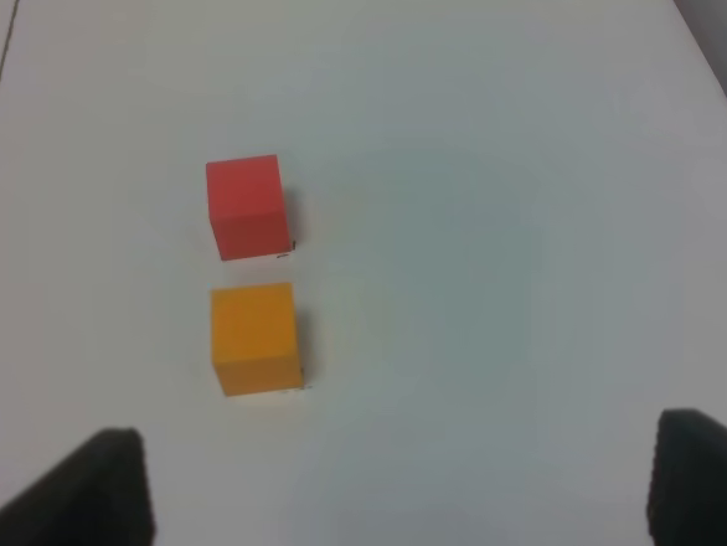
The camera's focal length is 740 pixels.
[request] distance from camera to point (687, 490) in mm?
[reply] 107 millimeters.
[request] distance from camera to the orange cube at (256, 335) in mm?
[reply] 354 millimeters.
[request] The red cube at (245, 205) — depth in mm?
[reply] 397 millimeters.
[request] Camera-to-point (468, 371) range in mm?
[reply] 384 millimeters.
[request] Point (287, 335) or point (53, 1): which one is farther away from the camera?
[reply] Point (53, 1).
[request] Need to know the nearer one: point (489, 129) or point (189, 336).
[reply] Point (189, 336).
